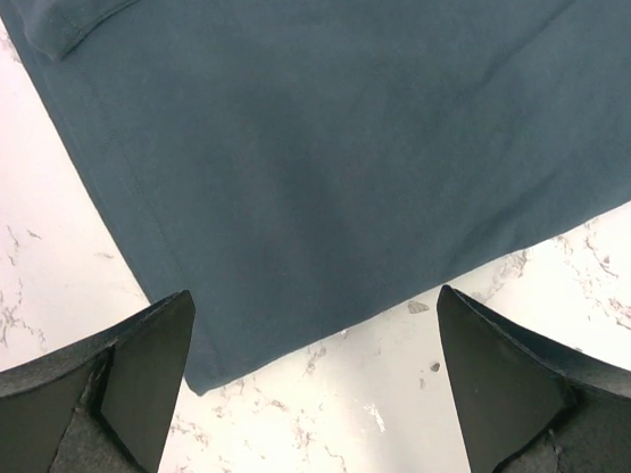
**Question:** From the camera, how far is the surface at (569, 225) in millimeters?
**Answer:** around 218 mm

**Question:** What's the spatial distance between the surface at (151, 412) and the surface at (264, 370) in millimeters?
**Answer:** around 135 mm

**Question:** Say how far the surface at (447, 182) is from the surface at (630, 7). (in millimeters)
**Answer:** around 116 mm

